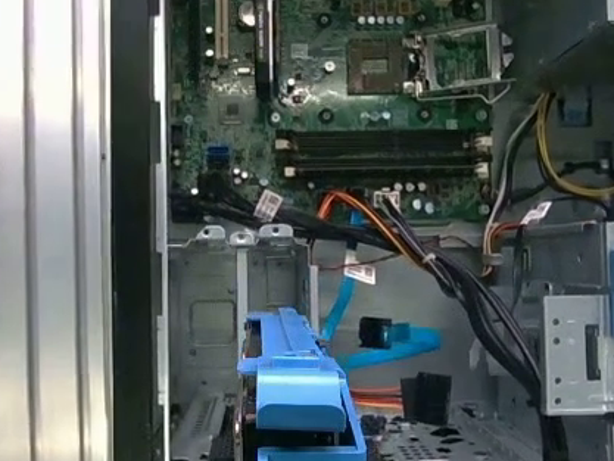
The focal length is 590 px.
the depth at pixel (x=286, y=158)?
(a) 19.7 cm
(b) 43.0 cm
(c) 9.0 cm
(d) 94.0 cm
b
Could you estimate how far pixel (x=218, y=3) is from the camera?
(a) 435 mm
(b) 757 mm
a
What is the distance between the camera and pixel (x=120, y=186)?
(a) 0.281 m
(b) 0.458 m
a
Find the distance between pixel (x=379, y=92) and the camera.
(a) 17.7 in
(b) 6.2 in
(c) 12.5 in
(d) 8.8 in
a
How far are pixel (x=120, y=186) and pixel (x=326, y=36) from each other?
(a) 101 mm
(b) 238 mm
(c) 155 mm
b
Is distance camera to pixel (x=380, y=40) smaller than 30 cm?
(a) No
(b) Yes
a
